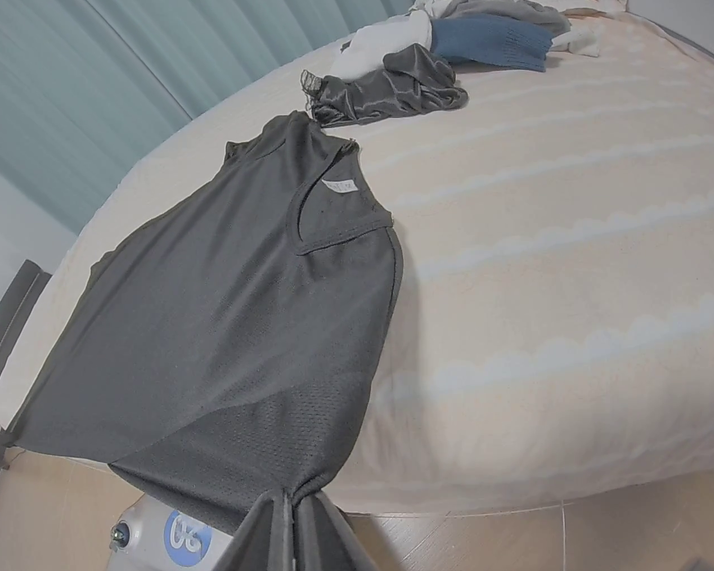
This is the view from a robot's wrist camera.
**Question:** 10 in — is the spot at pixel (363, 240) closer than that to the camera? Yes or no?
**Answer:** yes

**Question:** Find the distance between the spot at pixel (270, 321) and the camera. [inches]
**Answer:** It's 7.6 in away.

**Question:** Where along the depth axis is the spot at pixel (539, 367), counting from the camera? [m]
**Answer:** Maybe 0.140 m.

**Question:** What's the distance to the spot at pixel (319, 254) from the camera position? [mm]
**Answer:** It's 219 mm away.

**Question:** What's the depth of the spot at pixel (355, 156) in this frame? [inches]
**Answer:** I'd estimate 12.6 in.

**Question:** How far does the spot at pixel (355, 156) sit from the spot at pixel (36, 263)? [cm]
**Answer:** Roughly 281.7 cm in a straight line.

